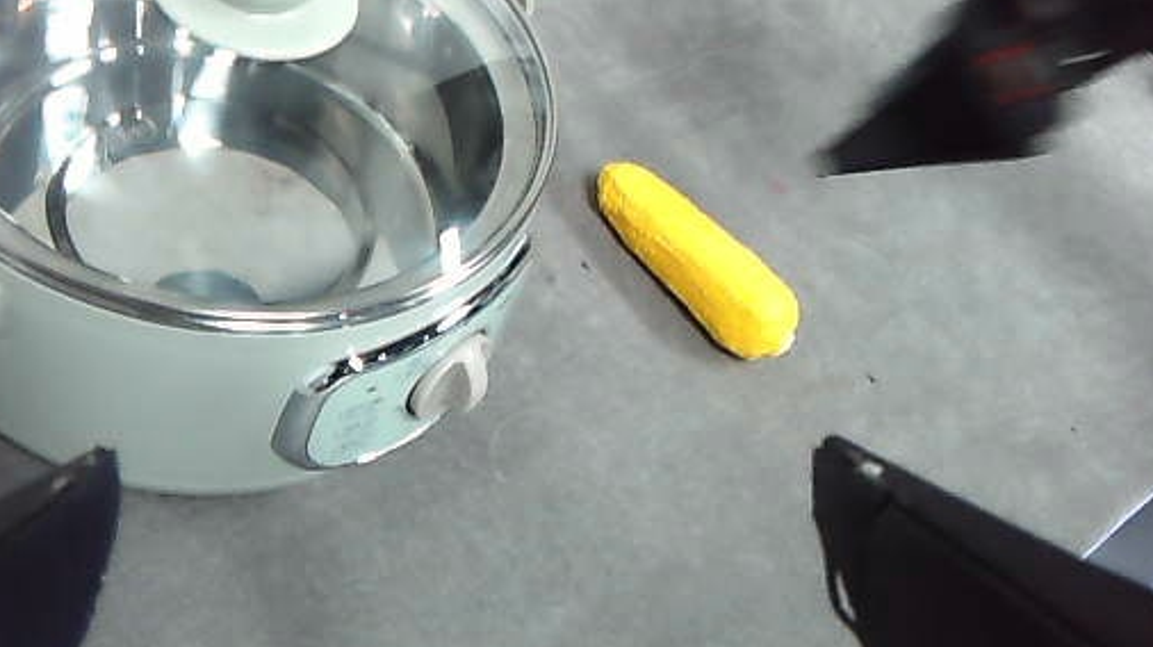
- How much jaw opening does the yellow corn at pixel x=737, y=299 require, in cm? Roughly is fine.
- 4 cm
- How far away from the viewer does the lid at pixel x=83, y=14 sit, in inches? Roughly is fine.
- 16 in
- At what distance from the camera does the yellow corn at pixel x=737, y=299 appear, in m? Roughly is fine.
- 0.52 m
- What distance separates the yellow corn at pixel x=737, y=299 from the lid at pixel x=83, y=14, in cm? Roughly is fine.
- 33 cm
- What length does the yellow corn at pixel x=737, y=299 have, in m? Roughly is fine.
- 0.14 m
